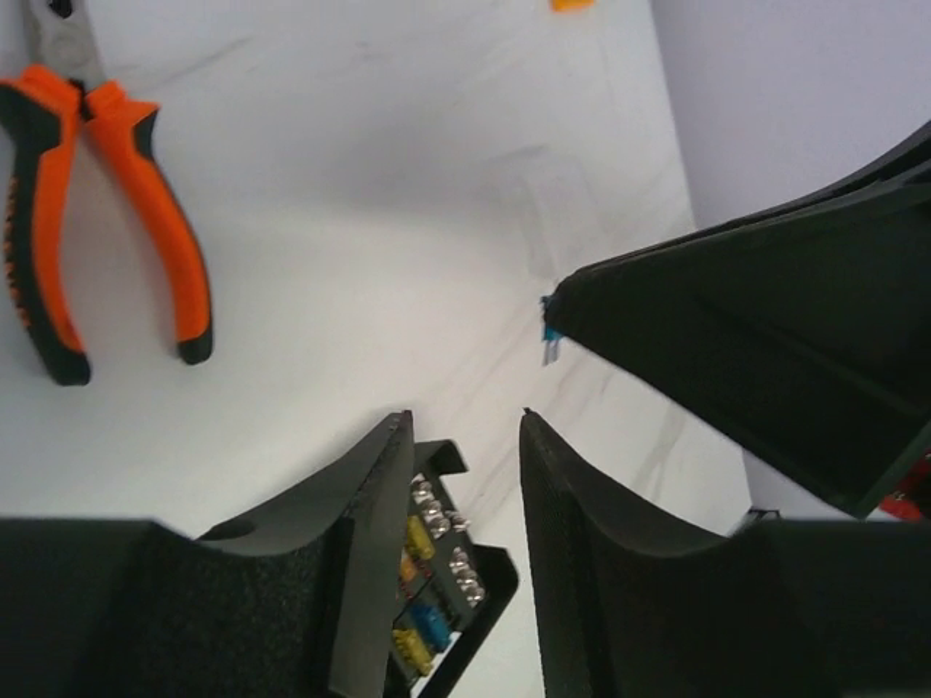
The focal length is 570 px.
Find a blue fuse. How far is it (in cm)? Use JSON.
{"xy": [431, 624], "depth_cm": 23.2}
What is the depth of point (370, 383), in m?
0.269
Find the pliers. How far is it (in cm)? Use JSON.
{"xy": [63, 93], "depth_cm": 17.3}
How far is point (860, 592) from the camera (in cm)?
3.1
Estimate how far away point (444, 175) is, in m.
0.335
